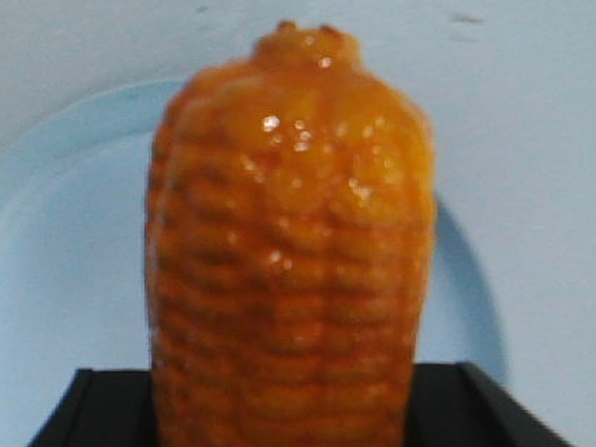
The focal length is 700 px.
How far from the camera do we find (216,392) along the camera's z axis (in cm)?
9.1

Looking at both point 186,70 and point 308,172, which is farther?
point 186,70

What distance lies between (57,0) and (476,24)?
142 millimetres

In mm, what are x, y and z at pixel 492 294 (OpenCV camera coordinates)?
(62, 23, 227)

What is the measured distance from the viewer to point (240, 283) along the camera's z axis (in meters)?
0.087

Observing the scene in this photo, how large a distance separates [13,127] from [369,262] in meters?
0.183

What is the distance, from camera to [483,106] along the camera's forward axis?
0.787 feet

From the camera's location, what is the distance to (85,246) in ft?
0.752

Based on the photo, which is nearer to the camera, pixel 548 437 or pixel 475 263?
pixel 548 437

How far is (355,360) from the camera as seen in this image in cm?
9.1

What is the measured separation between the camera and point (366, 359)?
0.300 ft

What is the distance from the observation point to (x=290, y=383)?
89 mm

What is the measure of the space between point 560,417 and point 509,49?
12.2cm

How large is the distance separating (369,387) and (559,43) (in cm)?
18.8

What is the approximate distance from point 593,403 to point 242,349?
0.182 meters

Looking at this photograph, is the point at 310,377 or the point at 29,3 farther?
the point at 29,3

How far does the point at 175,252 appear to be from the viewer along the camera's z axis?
0.091 metres

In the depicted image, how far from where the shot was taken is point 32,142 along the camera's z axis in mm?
232

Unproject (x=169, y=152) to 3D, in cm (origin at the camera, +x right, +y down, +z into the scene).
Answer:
(-1.7, -0.9, 9.3)

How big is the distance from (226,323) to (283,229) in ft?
0.048

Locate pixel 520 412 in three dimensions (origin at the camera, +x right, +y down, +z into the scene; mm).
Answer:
(30, 25, 96)
